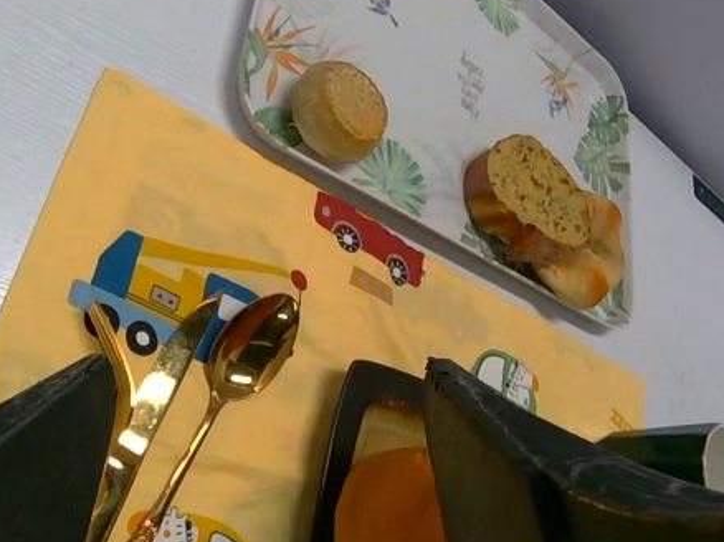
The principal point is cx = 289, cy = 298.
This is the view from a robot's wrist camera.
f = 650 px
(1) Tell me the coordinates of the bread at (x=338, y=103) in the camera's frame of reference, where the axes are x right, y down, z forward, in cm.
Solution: (3.0, -12.2, 40.5)
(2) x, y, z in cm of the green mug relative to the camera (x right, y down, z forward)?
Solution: (29.1, 11.0, 44.7)
